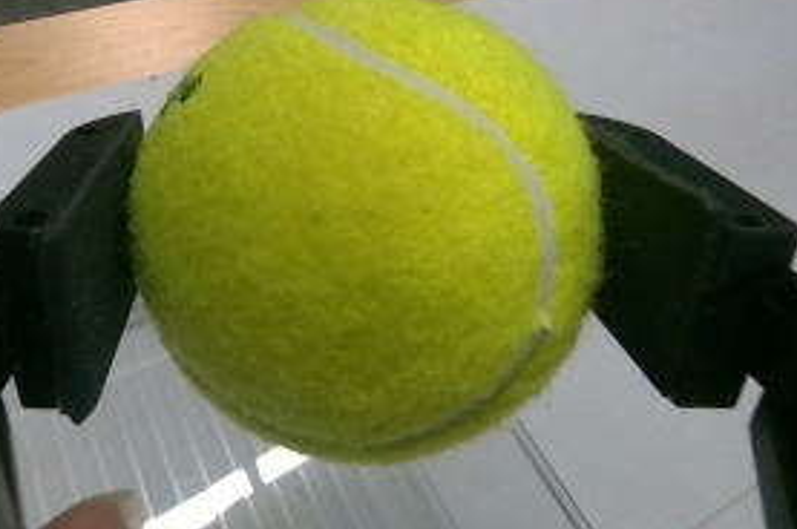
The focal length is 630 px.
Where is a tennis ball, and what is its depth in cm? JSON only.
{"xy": [366, 217], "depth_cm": 7.3}
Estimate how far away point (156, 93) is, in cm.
33.1
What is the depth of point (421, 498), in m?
0.213
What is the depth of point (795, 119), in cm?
37.4
